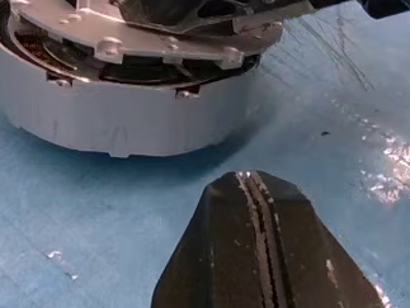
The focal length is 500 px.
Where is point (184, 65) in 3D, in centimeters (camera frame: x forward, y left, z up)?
(14.8, 0.6, 2.6)

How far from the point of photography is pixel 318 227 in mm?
78

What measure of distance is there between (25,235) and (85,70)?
0.052 metres

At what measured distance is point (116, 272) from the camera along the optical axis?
14.5cm

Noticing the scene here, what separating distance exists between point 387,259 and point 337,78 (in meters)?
0.096

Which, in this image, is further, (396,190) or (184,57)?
(396,190)

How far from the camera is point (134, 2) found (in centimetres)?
13.9

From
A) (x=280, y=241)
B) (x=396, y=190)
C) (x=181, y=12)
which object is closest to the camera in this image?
(x=280, y=241)

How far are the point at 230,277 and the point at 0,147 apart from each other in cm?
12.9

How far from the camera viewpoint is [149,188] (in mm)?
168

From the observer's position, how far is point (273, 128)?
0.650 feet

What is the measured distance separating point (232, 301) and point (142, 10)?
9.9 cm

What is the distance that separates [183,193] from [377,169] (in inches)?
2.99

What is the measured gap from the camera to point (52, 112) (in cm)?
14.6

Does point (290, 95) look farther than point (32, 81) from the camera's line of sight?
Yes

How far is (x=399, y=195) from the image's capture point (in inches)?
7.15

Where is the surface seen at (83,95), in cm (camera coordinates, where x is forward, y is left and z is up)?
(14.1, 3.5, 1.7)

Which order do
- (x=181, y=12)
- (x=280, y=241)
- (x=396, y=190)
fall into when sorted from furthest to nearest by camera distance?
(x=396, y=190) → (x=181, y=12) → (x=280, y=241)

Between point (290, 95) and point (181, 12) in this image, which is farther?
point (290, 95)

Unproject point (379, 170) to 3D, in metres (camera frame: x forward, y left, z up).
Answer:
(0.189, -0.065, -0.006)

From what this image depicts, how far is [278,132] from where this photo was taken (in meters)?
0.197

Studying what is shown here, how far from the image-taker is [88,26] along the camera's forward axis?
141mm

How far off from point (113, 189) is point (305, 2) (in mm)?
84
